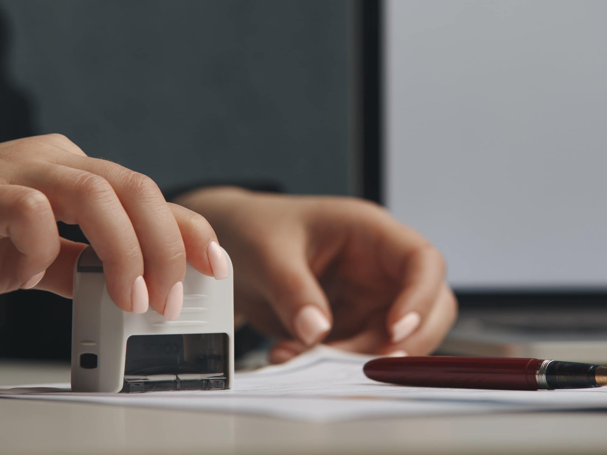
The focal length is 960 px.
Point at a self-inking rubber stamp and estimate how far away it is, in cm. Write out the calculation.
Position in the image: (151, 337)
Endpoints: (71, 332), (233, 341)
Size in pixels = sqrt((233 - 71)^2 + (341 - 332)^2) = 162 px
Real size: about 6.1 cm
Depth = focal length * real size / size in pixels = 960 * 6.1 / 162 = 36.1 cm
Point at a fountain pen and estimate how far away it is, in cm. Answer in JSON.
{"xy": [492, 373], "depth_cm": 36.1}
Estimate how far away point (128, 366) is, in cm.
36.1
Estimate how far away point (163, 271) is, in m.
0.36
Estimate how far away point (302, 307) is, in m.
0.52
